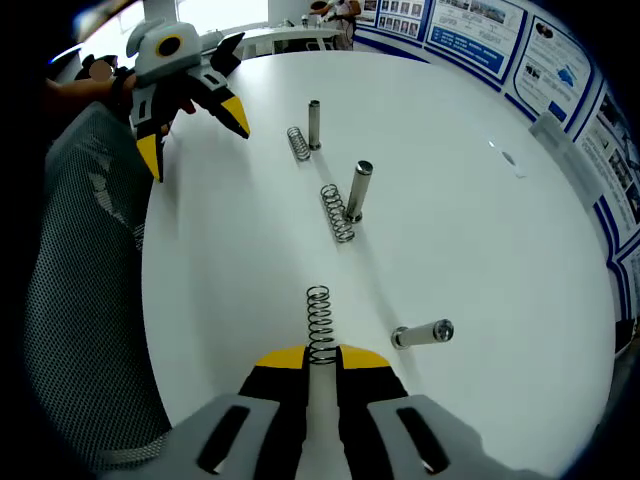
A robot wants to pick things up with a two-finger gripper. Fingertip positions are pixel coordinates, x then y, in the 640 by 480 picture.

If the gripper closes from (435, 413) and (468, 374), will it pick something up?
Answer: No

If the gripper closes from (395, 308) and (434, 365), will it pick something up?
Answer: Yes

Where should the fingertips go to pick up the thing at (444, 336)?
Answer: [[416, 307], [420, 362]]

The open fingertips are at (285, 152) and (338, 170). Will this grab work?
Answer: No

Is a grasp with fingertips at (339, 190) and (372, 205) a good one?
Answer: Yes

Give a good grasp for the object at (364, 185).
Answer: [[330, 198], [380, 192]]

